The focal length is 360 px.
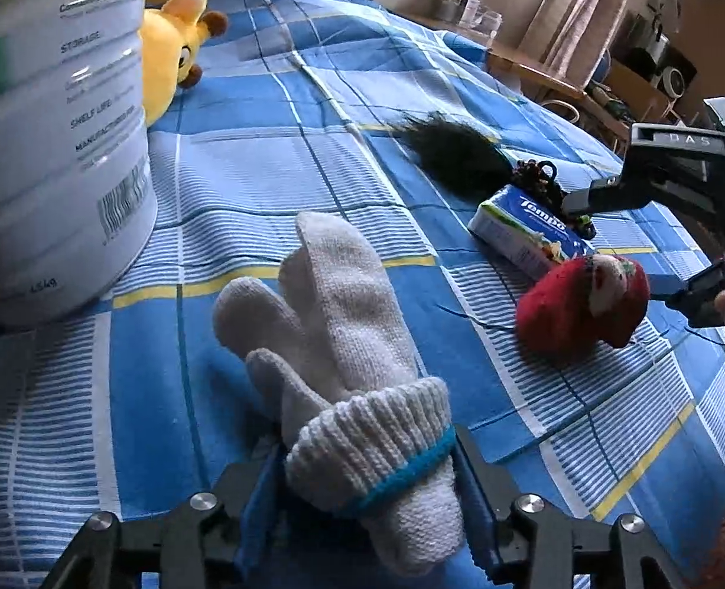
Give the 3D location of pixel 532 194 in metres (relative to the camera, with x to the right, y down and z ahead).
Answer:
(0.122, -0.075, 0.236)

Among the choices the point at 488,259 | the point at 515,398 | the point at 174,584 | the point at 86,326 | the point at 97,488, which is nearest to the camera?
the point at 174,584

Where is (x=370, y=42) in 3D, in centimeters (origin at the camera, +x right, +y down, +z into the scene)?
(1.1, -34.4, 40.6)

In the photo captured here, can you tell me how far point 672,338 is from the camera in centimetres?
21.8

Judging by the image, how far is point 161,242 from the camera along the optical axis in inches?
6.37

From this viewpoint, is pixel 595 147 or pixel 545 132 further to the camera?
pixel 595 147

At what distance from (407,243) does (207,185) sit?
12.1 centimetres

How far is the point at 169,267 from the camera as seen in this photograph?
15.2cm

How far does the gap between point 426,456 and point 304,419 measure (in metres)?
0.034

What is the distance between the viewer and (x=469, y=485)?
8.0cm

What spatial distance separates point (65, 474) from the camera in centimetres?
8.3

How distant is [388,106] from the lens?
32.9 cm

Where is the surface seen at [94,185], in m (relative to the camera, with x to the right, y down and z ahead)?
(-0.102, -0.045, 0.107)

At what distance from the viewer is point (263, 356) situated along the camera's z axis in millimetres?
104

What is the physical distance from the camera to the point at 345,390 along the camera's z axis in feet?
0.311

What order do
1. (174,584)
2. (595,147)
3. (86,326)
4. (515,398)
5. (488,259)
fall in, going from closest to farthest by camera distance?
(174,584)
(86,326)
(515,398)
(488,259)
(595,147)

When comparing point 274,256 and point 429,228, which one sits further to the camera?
point 429,228

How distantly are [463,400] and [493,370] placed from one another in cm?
2.5

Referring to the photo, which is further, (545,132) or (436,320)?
(545,132)

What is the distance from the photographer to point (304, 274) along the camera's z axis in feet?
0.371

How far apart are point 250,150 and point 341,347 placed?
0.610 ft

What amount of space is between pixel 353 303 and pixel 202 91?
293 mm

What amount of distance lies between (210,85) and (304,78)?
9.9 cm
